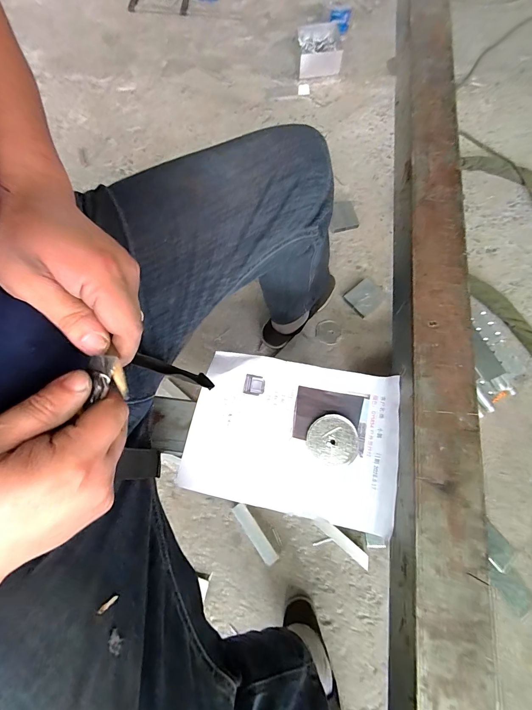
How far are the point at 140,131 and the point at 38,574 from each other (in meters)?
1.276

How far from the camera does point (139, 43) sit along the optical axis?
50.27 inches

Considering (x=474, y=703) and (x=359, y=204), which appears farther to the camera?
(x=359, y=204)

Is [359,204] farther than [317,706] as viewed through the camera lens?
Yes

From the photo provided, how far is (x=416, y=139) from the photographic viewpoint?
1.791 feet

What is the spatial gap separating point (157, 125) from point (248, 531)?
1353 mm

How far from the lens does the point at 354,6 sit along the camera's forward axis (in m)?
1.237

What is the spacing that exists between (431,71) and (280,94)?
820 millimetres

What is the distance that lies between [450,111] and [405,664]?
0.787 meters

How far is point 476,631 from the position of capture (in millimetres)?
323

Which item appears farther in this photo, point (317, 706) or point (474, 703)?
point (317, 706)

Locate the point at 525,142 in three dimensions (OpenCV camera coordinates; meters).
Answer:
(0.921, -0.753, 1.146)

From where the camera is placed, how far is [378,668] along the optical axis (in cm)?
66.1

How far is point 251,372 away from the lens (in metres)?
0.497

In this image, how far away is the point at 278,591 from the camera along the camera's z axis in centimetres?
70.3

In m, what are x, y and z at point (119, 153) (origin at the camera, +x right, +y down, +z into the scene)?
(-0.519, -0.713, 1.142)

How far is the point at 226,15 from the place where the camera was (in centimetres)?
131.3

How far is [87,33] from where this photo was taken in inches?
52.64

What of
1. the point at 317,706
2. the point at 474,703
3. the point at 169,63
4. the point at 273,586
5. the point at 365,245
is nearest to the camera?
the point at 474,703

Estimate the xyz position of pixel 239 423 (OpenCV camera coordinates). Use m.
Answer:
(-0.038, 0.098, 0.467)

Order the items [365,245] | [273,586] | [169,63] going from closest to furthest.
[273,586] → [365,245] → [169,63]

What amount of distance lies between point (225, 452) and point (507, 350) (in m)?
0.684

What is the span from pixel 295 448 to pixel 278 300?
13.05 inches
